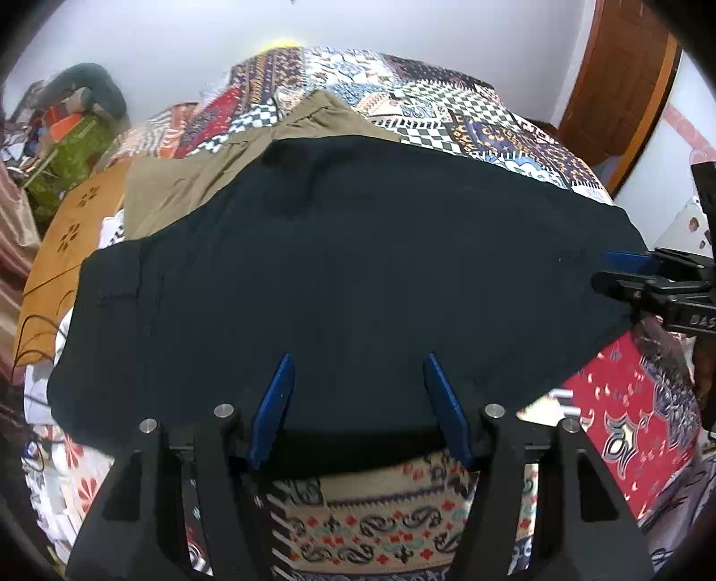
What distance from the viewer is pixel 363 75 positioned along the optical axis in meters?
0.47

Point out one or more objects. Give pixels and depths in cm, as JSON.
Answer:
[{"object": "olive-khaki garment", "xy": [197, 179], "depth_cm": 26.5}]

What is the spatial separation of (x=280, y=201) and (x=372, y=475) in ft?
0.60

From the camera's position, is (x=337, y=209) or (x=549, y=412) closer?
(x=549, y=412)

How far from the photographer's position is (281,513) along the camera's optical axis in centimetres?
9.1

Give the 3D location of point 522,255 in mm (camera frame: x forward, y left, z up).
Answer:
(153, -104, 21)

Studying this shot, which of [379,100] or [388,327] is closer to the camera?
[388,327]

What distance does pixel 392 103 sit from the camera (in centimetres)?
32.1

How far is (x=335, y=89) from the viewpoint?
345 mm

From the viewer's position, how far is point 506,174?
0.669 feet

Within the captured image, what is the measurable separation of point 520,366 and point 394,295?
0.07 metres

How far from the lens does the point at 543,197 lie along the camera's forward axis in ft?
0.62

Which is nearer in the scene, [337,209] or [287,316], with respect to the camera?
[287,316]

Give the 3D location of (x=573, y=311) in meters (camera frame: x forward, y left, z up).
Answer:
(0.126, -0.127, -0.014)

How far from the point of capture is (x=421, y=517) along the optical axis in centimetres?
7.9

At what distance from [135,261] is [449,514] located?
28.1 centimetres

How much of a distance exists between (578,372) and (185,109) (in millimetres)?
1037

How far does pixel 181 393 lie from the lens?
0.13m
